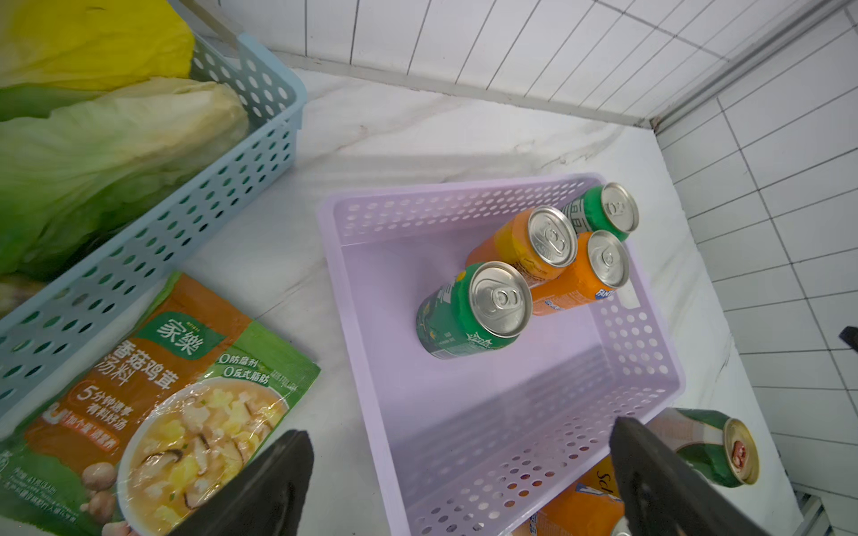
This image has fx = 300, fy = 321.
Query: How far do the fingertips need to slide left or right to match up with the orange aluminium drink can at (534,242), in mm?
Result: Right: 77 millimeters.
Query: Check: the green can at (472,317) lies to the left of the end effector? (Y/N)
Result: N.
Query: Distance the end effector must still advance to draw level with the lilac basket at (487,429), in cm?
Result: Approximately 15 centimeters.
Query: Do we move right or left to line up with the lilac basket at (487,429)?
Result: Right.
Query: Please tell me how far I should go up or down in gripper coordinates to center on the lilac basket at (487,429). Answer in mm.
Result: Down: 190 millimeters.
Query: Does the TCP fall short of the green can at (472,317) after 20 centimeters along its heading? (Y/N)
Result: N.
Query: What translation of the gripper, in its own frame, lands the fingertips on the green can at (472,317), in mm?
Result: Right: 20 millimeters; down: 37 millimeters; forward: 114 millimeters.
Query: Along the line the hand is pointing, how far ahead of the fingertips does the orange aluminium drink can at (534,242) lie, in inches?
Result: Approximately 7 inches.
